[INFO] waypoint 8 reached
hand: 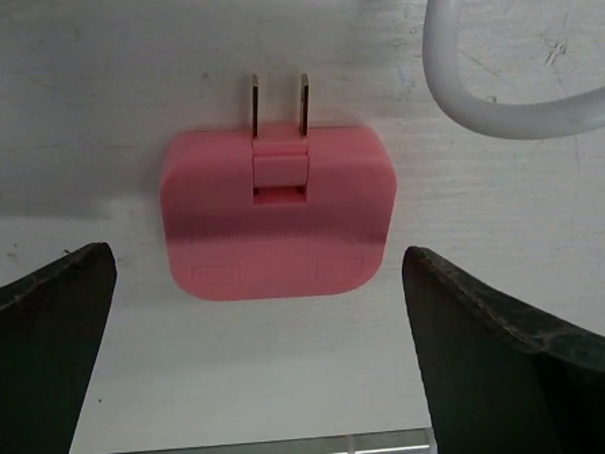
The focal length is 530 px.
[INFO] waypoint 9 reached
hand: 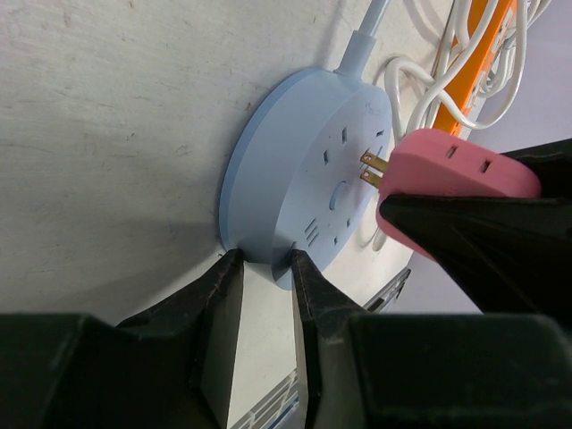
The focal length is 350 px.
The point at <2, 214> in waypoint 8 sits 15.6 centimetres from the camera.
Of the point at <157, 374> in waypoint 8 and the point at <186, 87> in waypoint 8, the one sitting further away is the point at <157, 374> in waypoint 8.
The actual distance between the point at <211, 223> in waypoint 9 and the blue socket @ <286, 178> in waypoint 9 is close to 3.9 centimetres.
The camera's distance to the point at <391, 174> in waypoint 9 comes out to 15.0 centimetres.
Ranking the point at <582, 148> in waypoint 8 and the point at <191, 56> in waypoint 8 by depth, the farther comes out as the point at <582, 148> in waypoint 8.
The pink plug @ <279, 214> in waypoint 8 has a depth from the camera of 14.7 centimetres.
